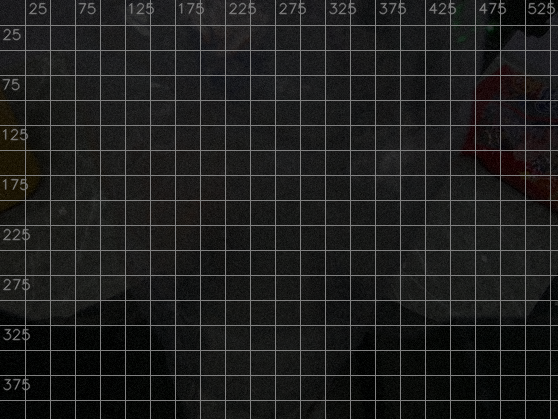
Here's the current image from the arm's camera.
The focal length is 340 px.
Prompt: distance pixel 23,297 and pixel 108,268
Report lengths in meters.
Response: 0.081

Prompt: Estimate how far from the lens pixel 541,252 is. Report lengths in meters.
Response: 0.429

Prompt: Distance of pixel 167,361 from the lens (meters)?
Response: 0.086

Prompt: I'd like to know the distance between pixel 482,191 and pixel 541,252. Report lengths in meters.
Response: 0.103

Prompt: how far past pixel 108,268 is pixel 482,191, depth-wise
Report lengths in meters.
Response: 0.107

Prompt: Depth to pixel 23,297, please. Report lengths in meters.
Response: 0.338

